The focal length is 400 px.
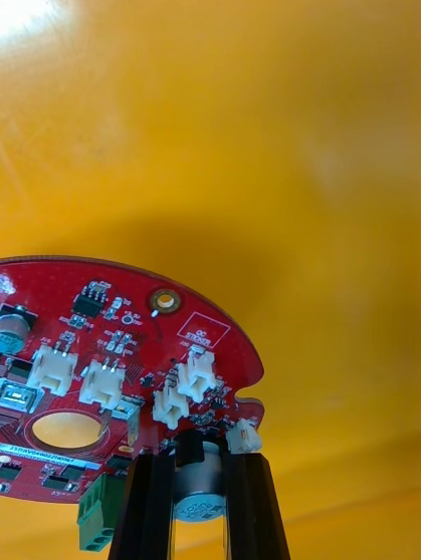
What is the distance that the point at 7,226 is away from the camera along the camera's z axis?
10.9 centimetres

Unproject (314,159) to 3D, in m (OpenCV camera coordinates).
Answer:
(0.029, -0.034, 0.110)

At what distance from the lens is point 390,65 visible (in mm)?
101

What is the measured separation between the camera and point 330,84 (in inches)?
4.01

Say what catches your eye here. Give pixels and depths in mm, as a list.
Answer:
- round red circuit board (104, 392): 88 mm

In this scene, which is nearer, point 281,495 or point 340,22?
point 340,22

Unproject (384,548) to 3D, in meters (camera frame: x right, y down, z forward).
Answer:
(0.081, 0.125, 0.182)

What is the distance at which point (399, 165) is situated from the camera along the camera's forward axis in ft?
0.374

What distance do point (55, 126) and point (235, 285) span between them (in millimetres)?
68

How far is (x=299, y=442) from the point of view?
0.167m

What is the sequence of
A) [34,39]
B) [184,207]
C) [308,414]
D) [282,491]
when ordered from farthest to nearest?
1. [282,491]
2. [308,414]
3. [184,207]
4. [34,39]

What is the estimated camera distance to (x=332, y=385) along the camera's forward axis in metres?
0.153

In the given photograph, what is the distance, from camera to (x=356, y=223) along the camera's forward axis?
121 mm

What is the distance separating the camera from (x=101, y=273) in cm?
7.8

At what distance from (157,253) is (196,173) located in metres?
0.026

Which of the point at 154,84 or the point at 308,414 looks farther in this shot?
the point at 308,414
